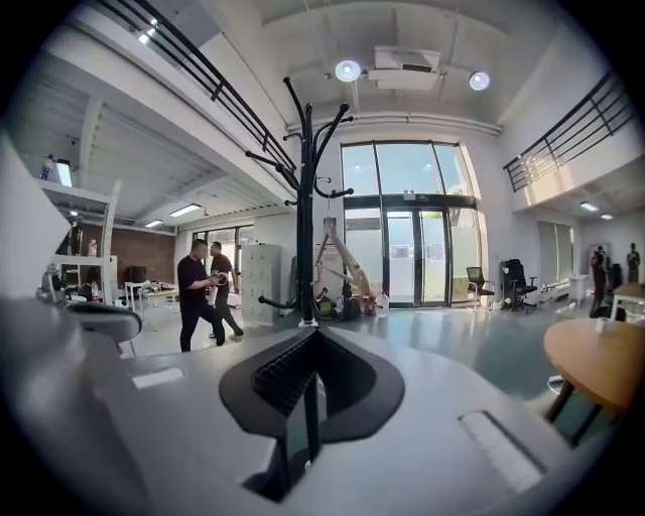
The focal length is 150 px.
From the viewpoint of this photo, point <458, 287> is 2.80 m away.
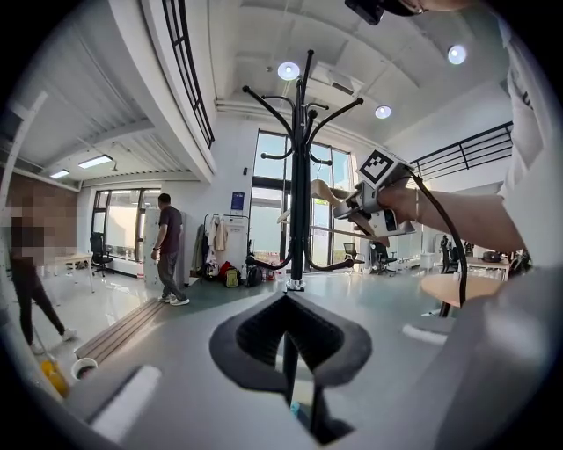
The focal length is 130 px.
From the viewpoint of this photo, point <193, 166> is 2.07 m away.
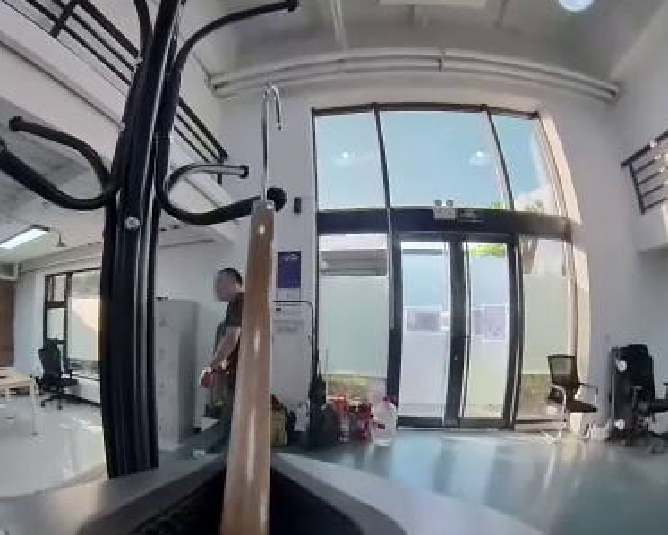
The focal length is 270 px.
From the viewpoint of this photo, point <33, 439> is 1.36 m away.
